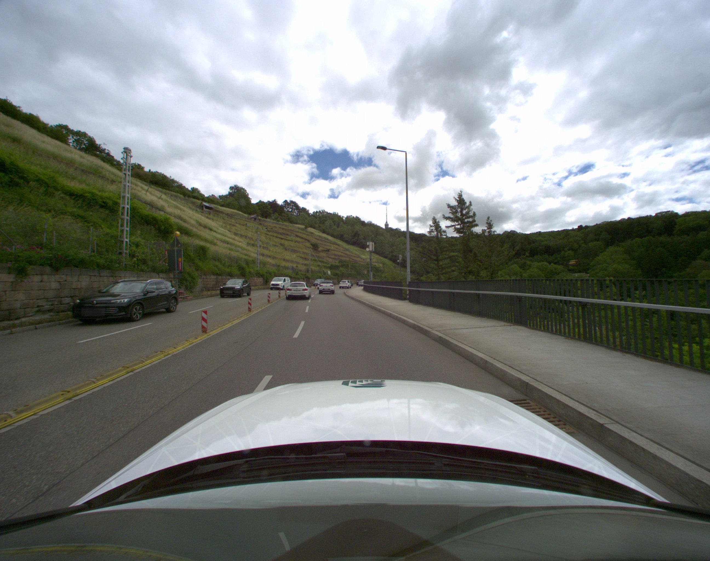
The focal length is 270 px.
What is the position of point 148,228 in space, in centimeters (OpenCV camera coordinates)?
(-1867, -438, 2347)

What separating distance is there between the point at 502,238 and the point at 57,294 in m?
22.1

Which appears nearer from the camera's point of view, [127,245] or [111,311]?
[111,311]

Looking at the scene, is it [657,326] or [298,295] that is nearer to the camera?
[657,326]

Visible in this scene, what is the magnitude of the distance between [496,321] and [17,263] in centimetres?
1614

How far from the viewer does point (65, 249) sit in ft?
34.3

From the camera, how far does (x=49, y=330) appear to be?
28.9ft

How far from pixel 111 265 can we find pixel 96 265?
0.96 metres

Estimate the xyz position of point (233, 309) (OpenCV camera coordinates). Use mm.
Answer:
(-6808, 1648, 14255)

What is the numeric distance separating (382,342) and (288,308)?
30.1 feet

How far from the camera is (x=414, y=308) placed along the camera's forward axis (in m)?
12.5

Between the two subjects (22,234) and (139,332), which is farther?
(22,234)

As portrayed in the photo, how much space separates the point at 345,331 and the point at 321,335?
90 centimetres

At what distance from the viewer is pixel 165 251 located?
18797 mm

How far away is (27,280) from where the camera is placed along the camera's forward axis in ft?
29.6

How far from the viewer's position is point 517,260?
653 inches

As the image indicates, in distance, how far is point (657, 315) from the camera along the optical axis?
14.1 feet

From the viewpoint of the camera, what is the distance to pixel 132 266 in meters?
16.3

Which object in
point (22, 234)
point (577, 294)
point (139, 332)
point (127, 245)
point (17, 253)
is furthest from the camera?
point (127, 245)

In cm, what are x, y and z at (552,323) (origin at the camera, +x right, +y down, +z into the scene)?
(465, 107, 644)

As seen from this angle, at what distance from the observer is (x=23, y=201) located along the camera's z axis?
12.8 meters

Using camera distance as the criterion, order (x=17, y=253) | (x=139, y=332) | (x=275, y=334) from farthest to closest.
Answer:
(x=17, y=253) → (x=139, y=332) → (x=275, y=334)

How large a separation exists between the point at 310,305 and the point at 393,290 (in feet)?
22.5
